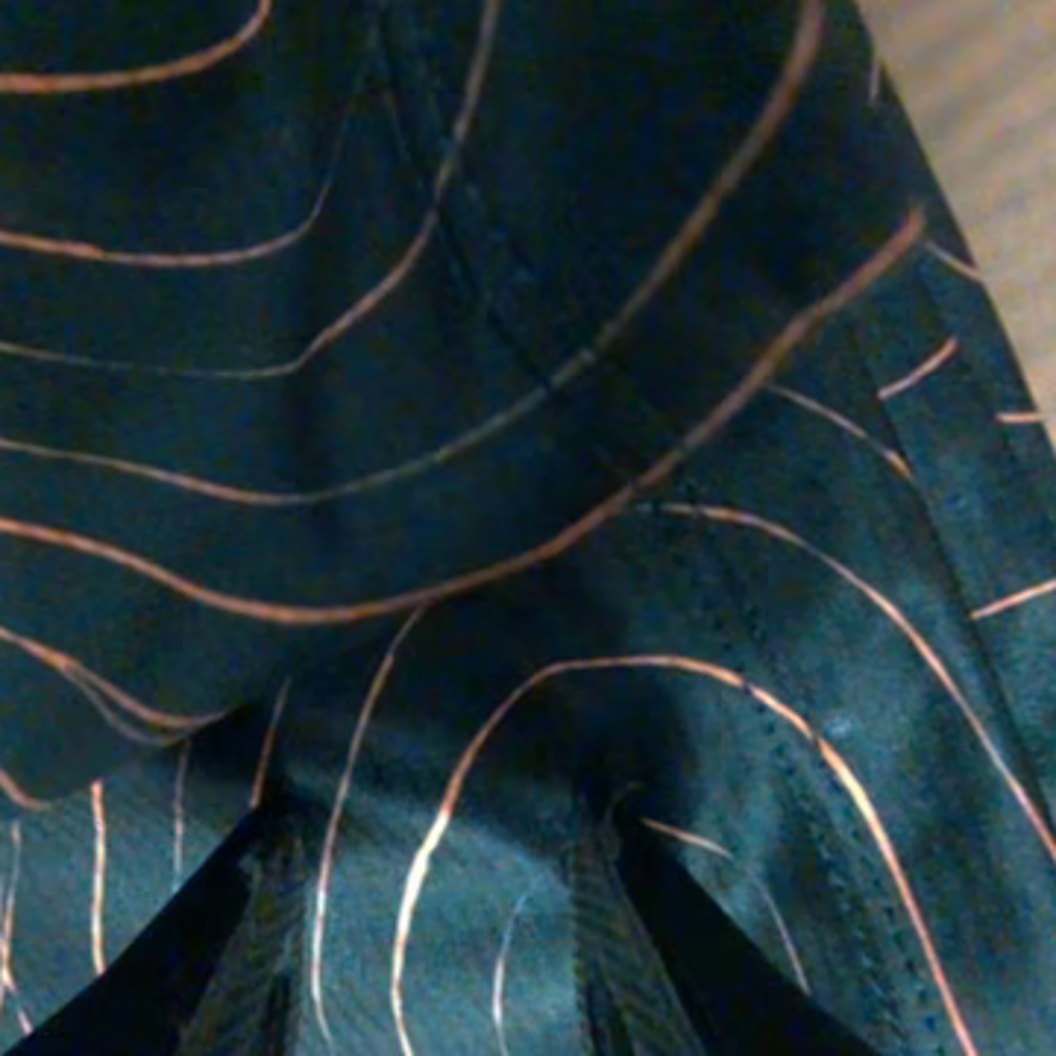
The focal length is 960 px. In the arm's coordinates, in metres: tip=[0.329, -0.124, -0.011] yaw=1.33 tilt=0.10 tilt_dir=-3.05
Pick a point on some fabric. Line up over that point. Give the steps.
Fabric: at (221, 406)
Going straight down, the gripper lands at: (428, 872)
Error right in the picture ≈ -0.018 m
Error up in the picture ≈ 0.046 m
Picture right, in the arm's axes = (cos(yaw), sin(yaw)) = (cos(1.33), sin(1.33)) = (0.238, 0.971)
Picture up, in the arm's axes = (-sin(yaw), cos(yaw)) = (-0.971, 0.238)
Move = error right × picture right + error up × picture up = -0.018 × (0.238, 0.971) + 0.046 × (-0.971, 0.238) = (-0.049, -0.007) m
New position = tip + move = (0.329, -0.124) + (-0.049, -0.007) = (0.280, -0.131) m
Length of the move = √((-0.049)² + (-0.007)²) = 0.049 m
Lined up already (within 0.02 m)? 0.049 ≥ 0.02, so no
